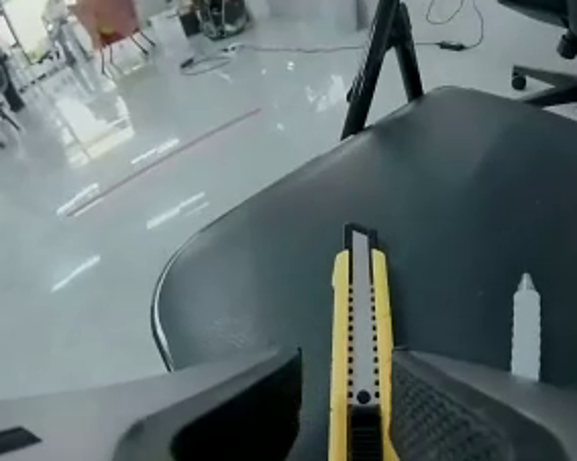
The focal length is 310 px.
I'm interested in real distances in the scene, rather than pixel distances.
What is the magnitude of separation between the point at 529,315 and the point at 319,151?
0.932 metres

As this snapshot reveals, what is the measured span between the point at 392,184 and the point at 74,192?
157.0 centimetres

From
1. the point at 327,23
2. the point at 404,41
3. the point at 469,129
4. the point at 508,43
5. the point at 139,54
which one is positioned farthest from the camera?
the point at 139,54

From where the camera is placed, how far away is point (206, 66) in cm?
199.1

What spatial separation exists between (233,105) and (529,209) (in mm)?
1467

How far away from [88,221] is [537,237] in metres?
1.366

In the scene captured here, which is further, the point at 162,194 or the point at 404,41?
the point at 162,194

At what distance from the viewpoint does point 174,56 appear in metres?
2.458

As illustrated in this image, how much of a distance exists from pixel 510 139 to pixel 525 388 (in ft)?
0.769

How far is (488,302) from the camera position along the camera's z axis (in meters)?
0.140

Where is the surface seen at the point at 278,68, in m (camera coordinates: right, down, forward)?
(-0.081, -0.920, 1.620)

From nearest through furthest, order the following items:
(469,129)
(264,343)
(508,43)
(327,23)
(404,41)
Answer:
1. (264,343)
2. (469,129)
3. (404,41)
4. (508,43)
5. (327,23)

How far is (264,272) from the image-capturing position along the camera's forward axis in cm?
19.0

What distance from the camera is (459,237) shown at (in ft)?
0.559

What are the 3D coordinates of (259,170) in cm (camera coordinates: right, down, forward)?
(-9.9, -20.1, 103.2)

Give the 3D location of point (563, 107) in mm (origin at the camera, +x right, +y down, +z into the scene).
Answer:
(920, -405, 729)

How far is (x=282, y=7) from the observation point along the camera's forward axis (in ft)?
7.950

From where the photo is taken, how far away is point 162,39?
9.782 ft

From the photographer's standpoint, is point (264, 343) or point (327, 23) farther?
point (327, 23)

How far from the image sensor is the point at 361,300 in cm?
14.7

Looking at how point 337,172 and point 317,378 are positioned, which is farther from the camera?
point 337,172

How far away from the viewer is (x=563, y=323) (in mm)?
119

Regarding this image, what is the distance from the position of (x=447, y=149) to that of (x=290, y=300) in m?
0.175
